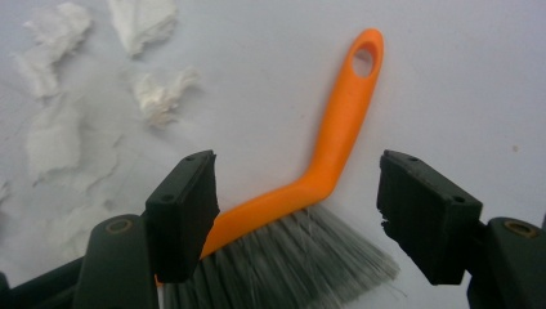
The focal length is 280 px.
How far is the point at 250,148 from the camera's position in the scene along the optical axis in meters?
0.179

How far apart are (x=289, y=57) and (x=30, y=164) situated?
0.572ft

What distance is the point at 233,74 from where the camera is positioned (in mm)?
185

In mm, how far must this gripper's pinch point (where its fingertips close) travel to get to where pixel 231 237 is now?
68

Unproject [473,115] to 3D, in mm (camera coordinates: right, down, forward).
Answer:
(132, -26, 183)

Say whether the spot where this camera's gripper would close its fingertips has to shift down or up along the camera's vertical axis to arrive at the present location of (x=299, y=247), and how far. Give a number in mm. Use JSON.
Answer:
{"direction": "down", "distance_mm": 49}

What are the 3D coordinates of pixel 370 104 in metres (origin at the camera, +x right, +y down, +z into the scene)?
(0.064, -0.032, 0.183)

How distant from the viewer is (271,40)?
0.619ft

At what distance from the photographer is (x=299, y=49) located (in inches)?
7.39

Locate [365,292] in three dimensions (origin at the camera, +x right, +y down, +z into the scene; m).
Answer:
(0.054, 0.081, 0.163)

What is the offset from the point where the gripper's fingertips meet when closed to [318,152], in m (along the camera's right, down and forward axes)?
(0.018, -0.007, 0.053)

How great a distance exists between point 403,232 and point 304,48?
141mm

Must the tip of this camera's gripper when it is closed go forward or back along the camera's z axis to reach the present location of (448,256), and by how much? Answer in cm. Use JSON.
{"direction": "back", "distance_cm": 4.3}

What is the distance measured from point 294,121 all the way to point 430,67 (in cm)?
10.0

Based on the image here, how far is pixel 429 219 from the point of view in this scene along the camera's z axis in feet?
0.241

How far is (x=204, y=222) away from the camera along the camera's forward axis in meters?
0.087

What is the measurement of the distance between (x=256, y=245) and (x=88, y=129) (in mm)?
129

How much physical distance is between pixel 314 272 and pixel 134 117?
0.486ft

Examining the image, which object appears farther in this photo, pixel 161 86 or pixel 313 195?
pixel 161 86

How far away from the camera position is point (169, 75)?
185 millimetres

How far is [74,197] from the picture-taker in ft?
0.568

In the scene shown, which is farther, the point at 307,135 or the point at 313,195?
the point at 307,135

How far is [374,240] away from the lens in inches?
6.67

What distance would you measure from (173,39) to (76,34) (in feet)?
0.206

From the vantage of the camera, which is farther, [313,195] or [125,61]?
[125,61]
